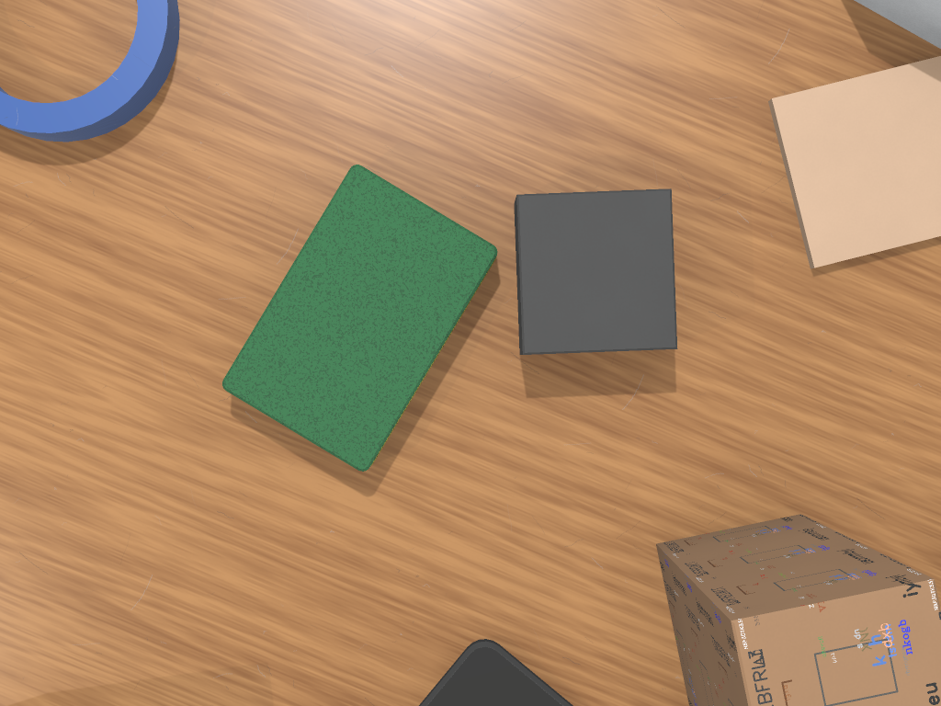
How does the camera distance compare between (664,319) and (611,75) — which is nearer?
(664,319)

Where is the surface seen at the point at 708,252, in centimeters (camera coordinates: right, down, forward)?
(10.2, -4.3, 60.6)

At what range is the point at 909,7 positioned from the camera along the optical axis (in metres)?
0.581

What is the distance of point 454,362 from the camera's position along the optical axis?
60.6 cm

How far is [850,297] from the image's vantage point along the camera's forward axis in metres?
0.606

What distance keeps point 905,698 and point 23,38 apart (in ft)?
1.445

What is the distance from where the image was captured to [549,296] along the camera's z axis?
568 millimetres

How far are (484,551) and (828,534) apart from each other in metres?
0.147

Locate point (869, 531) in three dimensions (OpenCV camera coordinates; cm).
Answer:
(17.1, 7.7, 60.6)

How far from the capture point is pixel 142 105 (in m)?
0.601

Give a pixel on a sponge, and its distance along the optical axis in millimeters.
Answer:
(360, 318), 581 millimeters

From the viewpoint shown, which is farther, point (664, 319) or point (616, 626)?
point (616, 626)

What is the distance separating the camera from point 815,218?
1.964 feet

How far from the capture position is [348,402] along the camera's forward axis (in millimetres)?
581

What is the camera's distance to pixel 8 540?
23.84 inches

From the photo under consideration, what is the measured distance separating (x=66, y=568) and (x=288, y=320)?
0.147 meters

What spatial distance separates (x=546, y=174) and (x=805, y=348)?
0.134 meters
